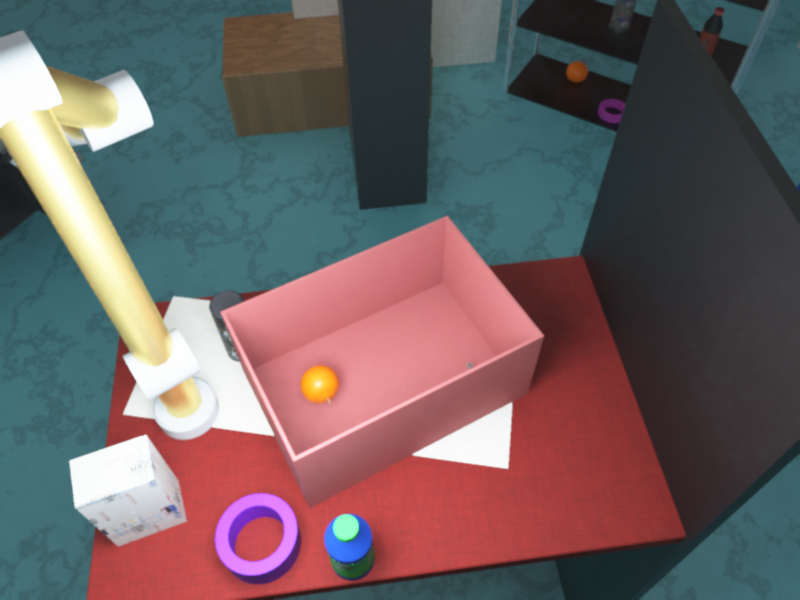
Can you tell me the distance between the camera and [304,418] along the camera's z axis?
1.089 metres

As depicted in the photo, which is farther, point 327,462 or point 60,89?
point 327,462

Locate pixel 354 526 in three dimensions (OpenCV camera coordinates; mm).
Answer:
(-56, 278, 860)

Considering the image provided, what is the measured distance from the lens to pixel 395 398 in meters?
1.107

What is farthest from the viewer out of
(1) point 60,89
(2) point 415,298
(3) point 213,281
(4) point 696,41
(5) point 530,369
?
(3) point 213,281

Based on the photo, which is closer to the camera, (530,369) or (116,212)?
(530,369)

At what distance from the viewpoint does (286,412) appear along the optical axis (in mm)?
1095

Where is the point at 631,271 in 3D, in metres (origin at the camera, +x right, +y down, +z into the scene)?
(0.352, -0.043, 1.065)

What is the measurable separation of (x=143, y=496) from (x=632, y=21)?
240.7 cm

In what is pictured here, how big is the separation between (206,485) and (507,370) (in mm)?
472

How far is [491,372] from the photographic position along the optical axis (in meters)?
0.977

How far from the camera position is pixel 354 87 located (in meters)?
2.023

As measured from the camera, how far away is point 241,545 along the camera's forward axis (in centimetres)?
97.8

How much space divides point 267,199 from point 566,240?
1047mm

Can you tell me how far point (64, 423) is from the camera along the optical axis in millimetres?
1971

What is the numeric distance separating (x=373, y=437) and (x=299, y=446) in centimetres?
17.4

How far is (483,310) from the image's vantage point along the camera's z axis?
112.2 cm
